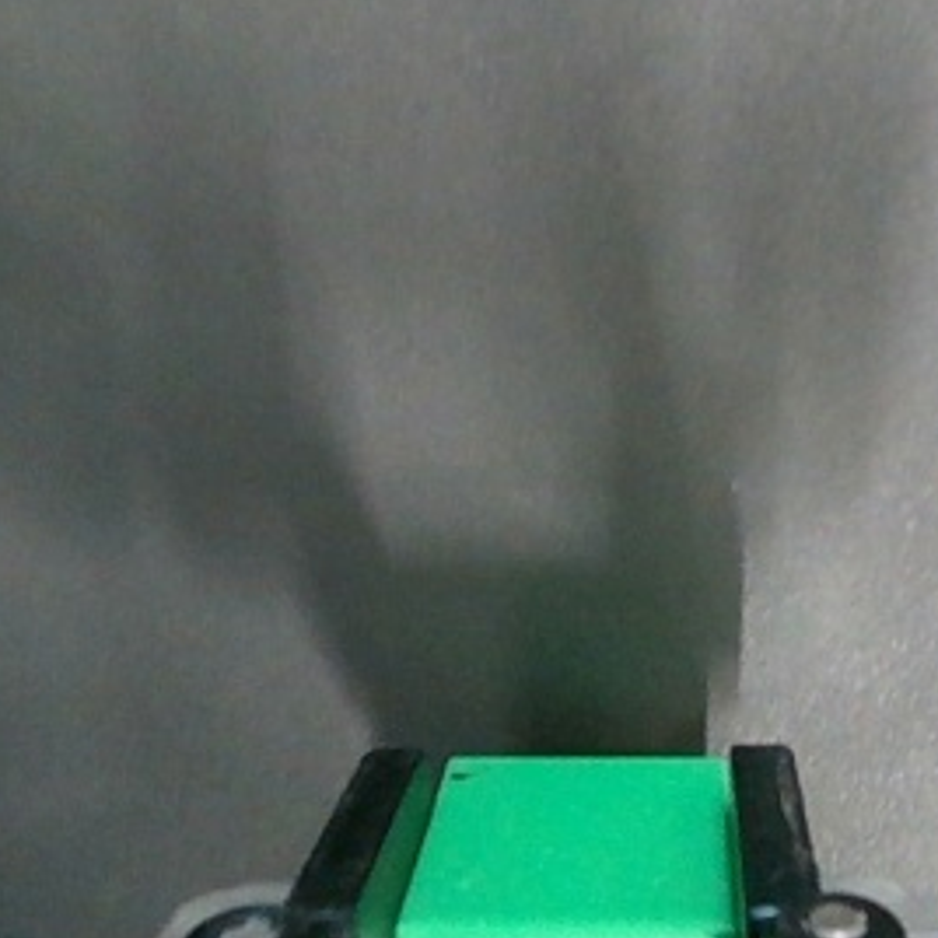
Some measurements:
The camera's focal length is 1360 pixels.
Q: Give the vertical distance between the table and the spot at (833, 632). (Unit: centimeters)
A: 0.0cm
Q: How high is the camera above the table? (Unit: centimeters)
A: 15.9cm
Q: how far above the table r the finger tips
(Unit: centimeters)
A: 2.1cm
